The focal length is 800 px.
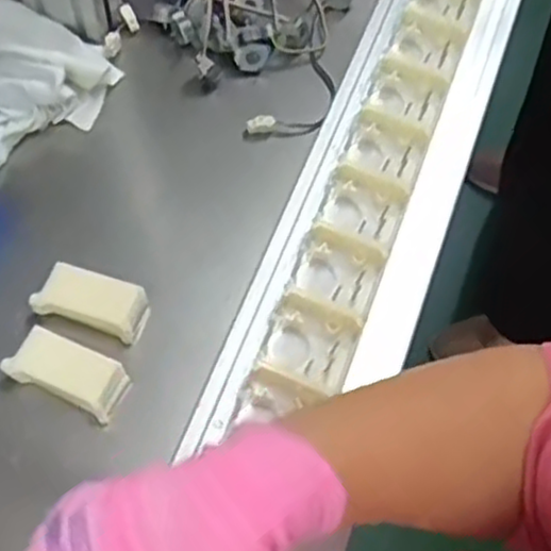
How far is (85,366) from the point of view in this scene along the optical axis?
576mm

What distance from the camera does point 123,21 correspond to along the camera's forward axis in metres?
0.77

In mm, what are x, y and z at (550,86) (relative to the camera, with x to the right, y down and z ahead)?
(412, -284, 1212)

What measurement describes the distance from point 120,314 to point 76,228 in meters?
0.26

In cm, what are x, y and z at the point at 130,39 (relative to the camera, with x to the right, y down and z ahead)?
(-14.3, -23.2, 78.0)

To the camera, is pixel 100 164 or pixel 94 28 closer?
pixel 94 28

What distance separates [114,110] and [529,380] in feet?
1.82

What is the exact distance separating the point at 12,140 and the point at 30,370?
0.23 meters

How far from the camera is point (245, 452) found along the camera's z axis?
31.1 centimetres

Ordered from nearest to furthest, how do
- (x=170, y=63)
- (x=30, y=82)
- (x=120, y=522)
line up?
(x=120, y=522)
(x=30, y=82)
(x=170, y=63)

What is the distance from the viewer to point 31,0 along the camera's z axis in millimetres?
741

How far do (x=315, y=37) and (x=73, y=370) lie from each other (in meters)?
0.42

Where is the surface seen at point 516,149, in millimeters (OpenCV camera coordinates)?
(418, -219, 1400)

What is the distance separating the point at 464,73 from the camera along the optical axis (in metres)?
1.34

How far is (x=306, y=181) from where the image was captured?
521mm

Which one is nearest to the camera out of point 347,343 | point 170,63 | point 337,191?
point 347,343

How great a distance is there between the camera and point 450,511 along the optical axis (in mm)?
351

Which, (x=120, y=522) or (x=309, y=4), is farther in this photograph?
(x=309, y=4)

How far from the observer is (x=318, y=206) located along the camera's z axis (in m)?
0.50

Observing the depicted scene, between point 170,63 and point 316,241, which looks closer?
point 316,241

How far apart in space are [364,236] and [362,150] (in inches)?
3.13

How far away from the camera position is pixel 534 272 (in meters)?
1.49

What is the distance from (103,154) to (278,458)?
0.57 m
